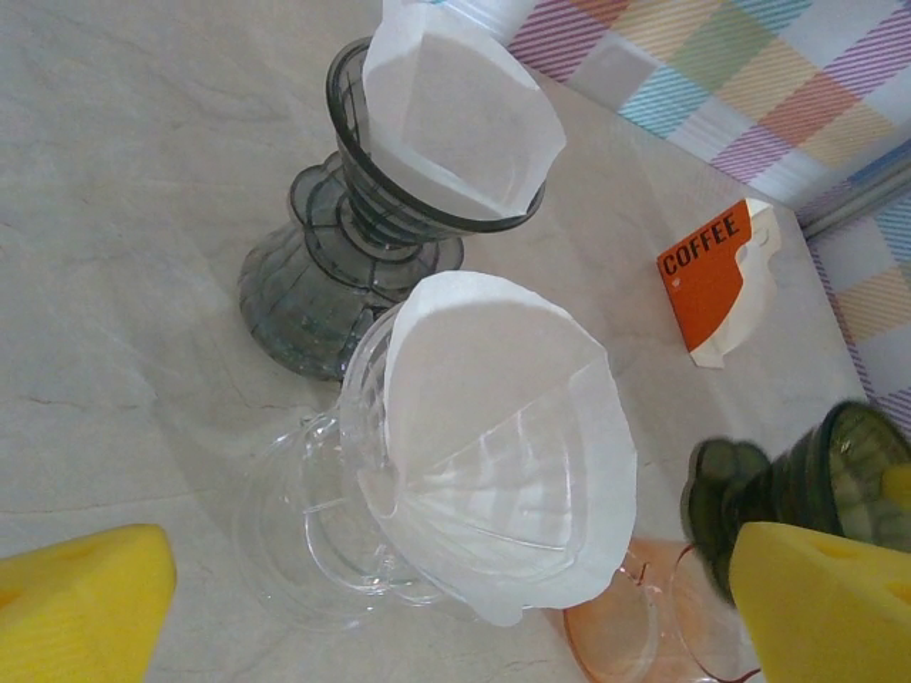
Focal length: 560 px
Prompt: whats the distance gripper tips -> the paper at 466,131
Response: 0.220 m

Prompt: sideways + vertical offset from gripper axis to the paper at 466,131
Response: 0.009 m to the right, 0.047 m up

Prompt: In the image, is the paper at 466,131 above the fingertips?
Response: yes

